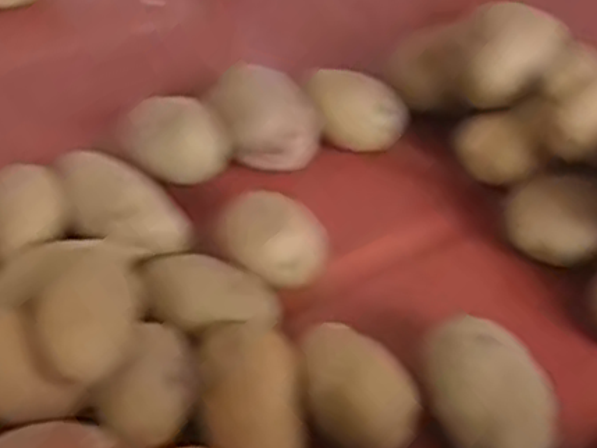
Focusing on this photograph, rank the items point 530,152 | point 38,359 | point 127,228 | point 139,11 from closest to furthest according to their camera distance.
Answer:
point 38,359, point 127,228, point 530,152, point 139,11

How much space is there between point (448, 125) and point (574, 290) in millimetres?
152

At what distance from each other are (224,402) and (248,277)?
0.09 metres

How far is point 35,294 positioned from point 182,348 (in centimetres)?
7.6

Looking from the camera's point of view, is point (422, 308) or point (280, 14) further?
point (280, 14)

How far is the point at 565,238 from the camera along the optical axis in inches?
20.63

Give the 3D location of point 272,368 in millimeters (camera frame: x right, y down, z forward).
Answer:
(-13, 70, 433)

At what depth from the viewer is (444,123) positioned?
61.4cm

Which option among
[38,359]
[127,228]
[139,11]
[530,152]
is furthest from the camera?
[139,11]

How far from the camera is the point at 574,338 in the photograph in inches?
20.46

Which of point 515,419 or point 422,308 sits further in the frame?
point 422,308

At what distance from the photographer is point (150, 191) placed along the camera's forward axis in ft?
1.70

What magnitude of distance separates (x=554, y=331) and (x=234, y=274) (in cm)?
19.4

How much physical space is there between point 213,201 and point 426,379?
203 mm

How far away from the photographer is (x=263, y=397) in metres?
0.43

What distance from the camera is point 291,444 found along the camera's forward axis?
42.4 centimetres

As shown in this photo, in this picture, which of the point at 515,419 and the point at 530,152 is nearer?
the point at 515,419

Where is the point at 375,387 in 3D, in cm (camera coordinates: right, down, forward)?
(3.6, 7.8, 42.4)

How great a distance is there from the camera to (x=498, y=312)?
553 millimetres

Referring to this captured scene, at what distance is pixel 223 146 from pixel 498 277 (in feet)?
0.62

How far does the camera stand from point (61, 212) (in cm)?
50.3

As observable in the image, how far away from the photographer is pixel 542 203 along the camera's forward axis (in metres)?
0.54

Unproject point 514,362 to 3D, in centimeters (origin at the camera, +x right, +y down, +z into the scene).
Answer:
(10.6, 6.8, 44.2)
